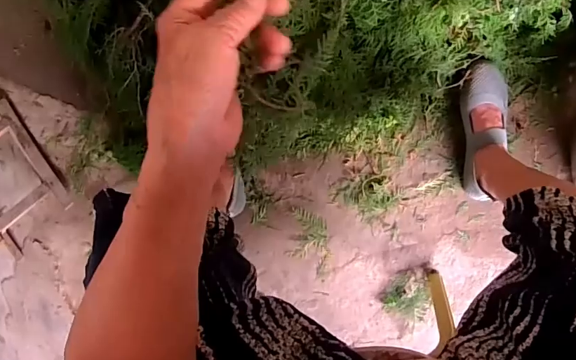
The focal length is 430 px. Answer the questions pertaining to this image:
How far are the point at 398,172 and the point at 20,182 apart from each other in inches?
29.94

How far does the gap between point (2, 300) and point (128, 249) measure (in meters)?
0.87

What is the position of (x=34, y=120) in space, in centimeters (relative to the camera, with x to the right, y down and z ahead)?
(-51.1, -9.7, 75.3)

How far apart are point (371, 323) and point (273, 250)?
0.23 metres

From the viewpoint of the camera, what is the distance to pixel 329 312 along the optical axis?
776 mm

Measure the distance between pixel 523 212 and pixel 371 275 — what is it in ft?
1.04

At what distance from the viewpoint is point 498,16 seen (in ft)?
1.91

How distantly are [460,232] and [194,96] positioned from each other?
0.63 meters

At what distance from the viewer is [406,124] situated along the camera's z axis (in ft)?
2.29

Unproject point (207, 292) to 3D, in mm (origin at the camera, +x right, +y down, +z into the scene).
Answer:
(-70, 98, 359)

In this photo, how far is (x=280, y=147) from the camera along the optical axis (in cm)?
72.4

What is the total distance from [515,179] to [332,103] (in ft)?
1.00

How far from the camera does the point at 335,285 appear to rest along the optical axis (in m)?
0.77

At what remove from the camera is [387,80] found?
616mm

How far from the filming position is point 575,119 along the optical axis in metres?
0.69

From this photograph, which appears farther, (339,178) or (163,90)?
(339,178)

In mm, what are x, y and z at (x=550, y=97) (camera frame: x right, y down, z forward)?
(478, -138, 672)

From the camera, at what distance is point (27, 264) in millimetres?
814

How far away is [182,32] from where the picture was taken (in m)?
0.23
